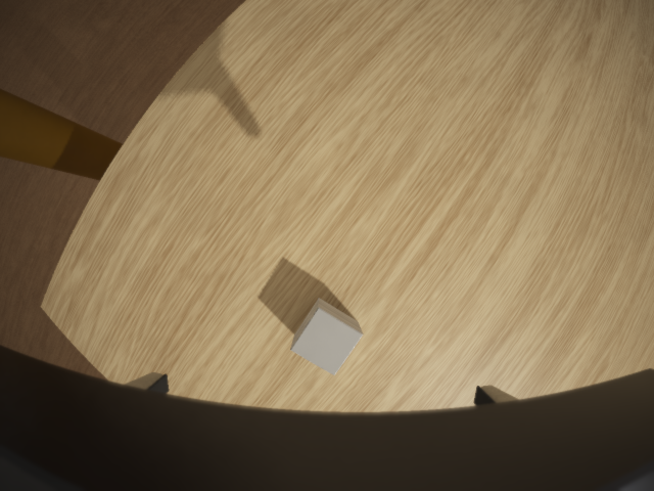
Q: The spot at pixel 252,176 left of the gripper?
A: yes
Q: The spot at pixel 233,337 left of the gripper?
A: yes
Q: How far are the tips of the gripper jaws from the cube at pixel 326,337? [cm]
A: 9.6 centimetres
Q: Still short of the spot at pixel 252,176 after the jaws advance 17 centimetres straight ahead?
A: no
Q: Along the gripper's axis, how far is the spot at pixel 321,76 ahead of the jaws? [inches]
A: 5.1 inches
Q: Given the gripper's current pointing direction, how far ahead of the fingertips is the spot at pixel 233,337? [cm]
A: 12.8 centimetres
